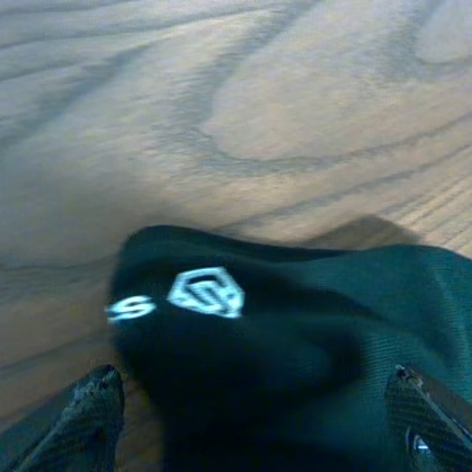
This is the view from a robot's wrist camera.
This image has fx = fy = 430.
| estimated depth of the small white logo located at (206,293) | 4 in |
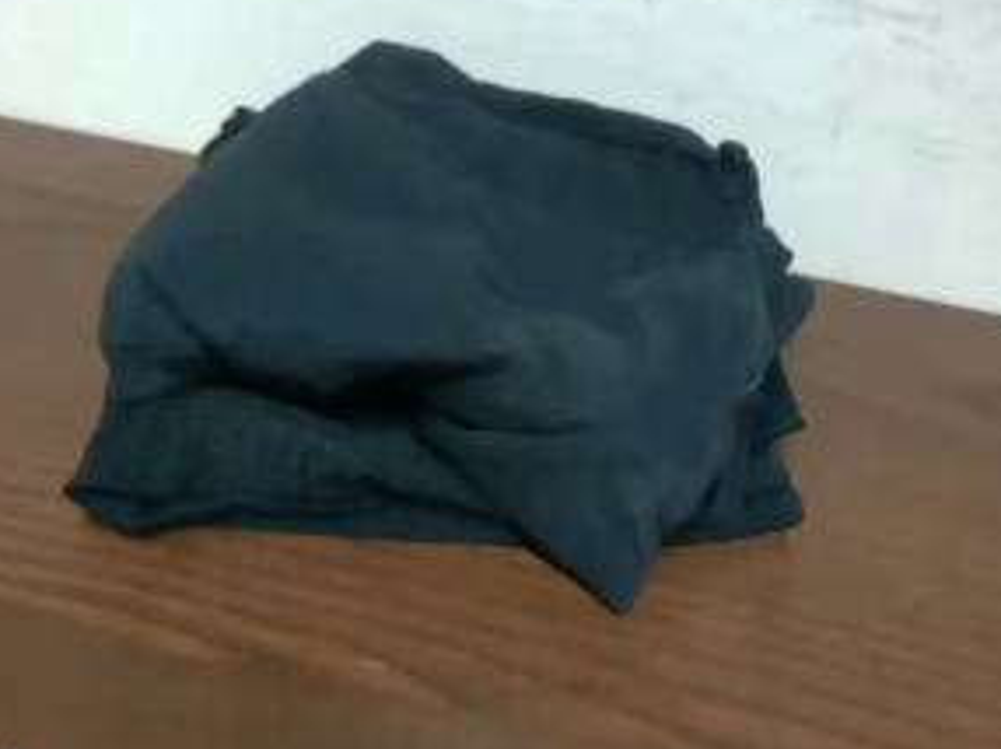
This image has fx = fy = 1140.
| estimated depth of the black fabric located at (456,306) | 14 in |
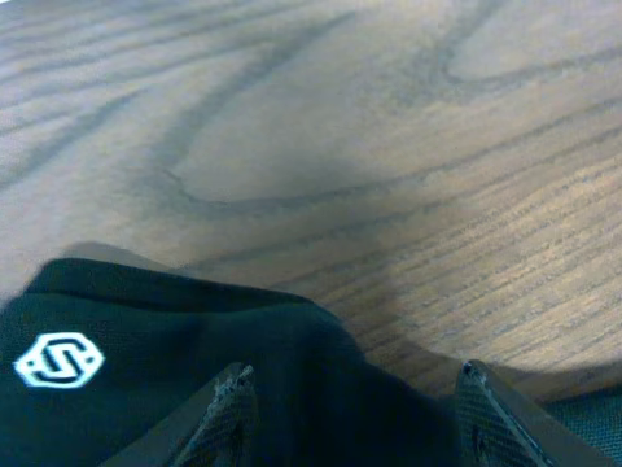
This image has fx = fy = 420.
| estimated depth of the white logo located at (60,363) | 5 in |
